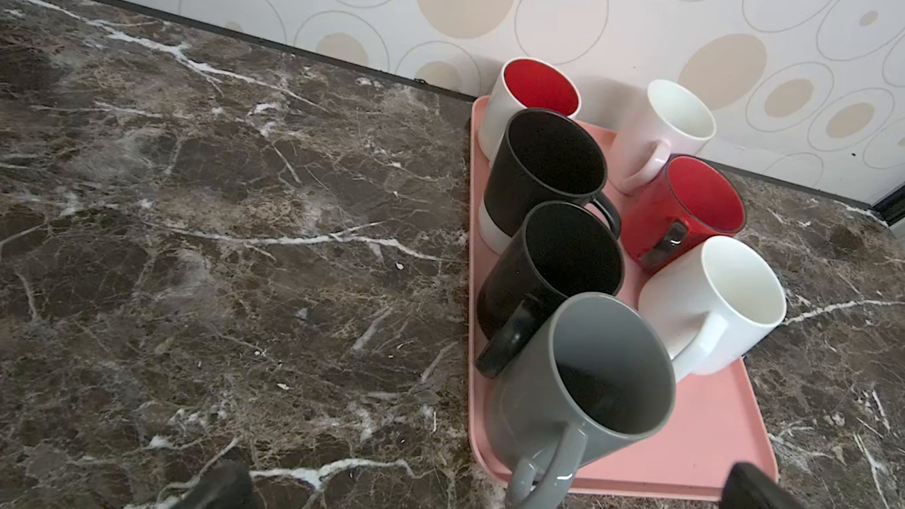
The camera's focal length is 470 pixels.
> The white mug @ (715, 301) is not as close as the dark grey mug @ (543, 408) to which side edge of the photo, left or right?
left
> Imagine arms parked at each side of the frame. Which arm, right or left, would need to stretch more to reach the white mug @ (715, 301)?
left
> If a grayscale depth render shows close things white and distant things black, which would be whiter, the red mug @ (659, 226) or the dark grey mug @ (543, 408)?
the dark grey mug
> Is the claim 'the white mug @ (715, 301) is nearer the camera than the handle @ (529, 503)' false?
yes
